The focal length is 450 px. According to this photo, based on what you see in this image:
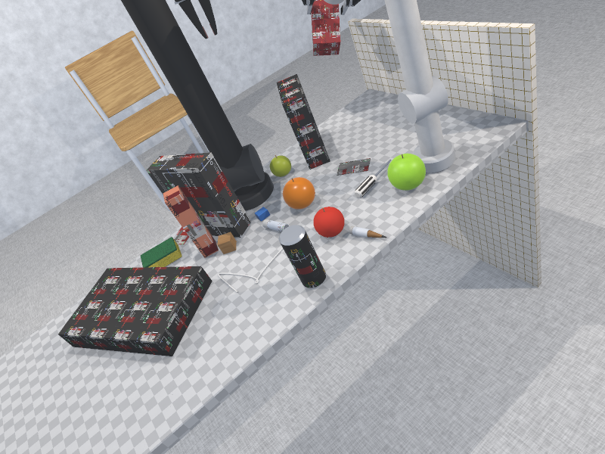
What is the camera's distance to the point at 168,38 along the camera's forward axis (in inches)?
36.42

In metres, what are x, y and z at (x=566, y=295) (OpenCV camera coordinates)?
(0.808, 0.210, 1.365)

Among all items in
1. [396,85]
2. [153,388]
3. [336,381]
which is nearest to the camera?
[153,388]

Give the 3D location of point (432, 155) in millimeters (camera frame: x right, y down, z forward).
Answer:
(295, -163, 1014)

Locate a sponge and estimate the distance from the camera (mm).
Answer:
(162, 254), 1119 mm

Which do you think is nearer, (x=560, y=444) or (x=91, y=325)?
(x=91, y=325)

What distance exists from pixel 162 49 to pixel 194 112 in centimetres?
14.9

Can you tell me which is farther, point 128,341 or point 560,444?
point 560,444

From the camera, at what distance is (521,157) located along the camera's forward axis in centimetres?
113.0

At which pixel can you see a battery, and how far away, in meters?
(274, 225), 1.063 meters

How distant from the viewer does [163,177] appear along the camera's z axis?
3.459ft

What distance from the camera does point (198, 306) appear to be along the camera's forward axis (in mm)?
977

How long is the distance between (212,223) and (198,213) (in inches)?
1.62

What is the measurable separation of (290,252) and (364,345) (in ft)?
2.556

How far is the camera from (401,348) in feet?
4.698

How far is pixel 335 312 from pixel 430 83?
0.952m

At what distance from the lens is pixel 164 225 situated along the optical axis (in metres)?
2.516

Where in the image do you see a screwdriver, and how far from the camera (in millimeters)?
(368, 183), 1054 millimeters

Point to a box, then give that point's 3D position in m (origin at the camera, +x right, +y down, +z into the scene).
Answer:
[302,121], at (0.001, -0.269, 1.133)

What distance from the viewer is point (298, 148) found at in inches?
52.42

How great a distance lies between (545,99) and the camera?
211.4cm
